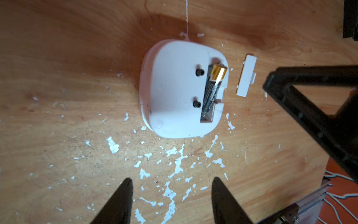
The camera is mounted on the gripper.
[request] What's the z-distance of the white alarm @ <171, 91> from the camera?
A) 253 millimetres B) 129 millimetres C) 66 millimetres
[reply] B
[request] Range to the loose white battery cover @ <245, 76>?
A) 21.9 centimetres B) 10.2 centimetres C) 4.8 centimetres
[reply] A
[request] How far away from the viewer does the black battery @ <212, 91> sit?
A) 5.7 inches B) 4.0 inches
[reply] A
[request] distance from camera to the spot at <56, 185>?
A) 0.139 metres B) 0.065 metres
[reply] A
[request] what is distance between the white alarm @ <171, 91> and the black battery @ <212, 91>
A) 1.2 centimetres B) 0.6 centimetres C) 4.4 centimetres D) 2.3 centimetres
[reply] C
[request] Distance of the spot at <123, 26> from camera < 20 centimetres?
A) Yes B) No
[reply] A
